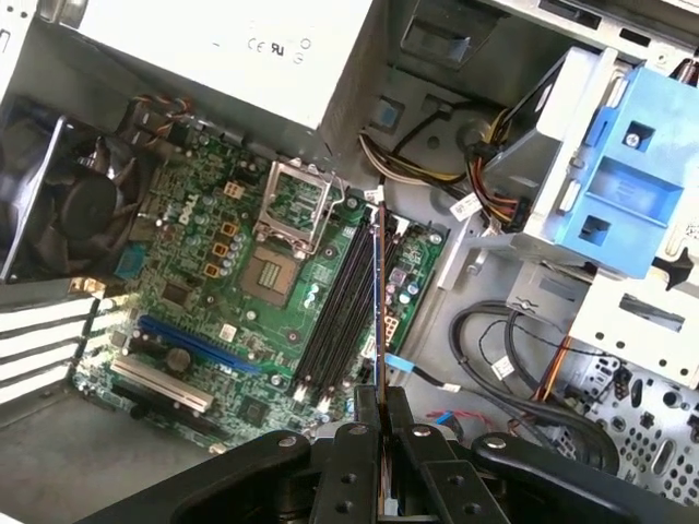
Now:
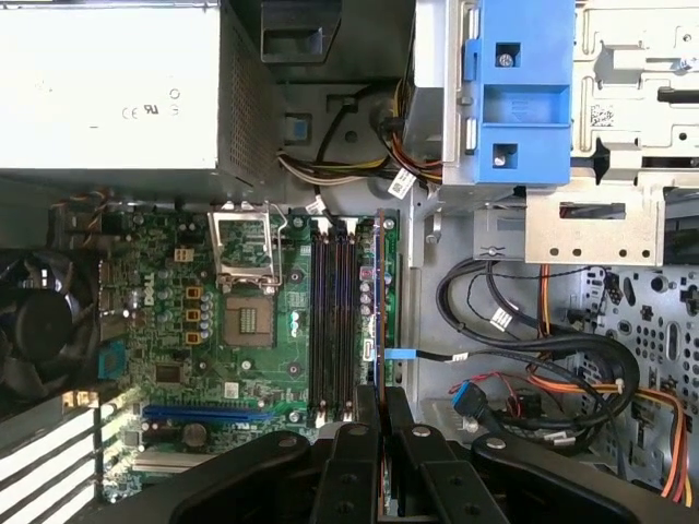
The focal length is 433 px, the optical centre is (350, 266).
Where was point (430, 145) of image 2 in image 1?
[509, 183]
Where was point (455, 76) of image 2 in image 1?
[578, 136]
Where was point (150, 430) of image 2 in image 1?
[139, 339]
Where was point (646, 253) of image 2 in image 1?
[684, 372]
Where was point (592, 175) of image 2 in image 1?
[666, 280]
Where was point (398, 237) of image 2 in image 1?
[439, 254]
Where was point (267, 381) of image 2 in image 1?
[263, 337]
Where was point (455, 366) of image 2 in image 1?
[443, 394]
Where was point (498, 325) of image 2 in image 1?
[497, 373]
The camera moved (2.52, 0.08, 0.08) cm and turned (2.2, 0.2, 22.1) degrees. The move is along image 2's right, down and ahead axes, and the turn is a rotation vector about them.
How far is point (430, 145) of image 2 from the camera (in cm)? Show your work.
Same point in image 1: (509, 183)
Lens distortion: small
Corrected for the turn = (509, 183) rotated by (-2.2, -0.2, -22.1) degrees = (467, 147)
Shift in x = 467 - 430 = 37 px
Pixels from centre = 467 - 350 = 117 px
Depth = (focal length × move right - pixels from centre × move ahead) / shift = (433 × 2.52 - 117 × 0.08) / 37 = (1091.16 - 9.36) / 37 = 1081.8 / 37 = 29.2 cm
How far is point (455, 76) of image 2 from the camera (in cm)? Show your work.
Same point in image 1: (578, 136)
Lens distortion: small
Corrected for the turn = (578, 136) rotated by (-2.2, -0.2, -22.1) degrees = (511, 79)
Shift in x = 511 - 455 = 56 px
Pixels from centre = 511 - 350 = 161 px
Depth = (focal length × move right - pixels from centre × move ahead) / shift = (433 × 2.52 - 161 × 0.08) / 56 = (1091.16 - 12.88) / 56 = 1078.28 / 56 = 19.3 cm
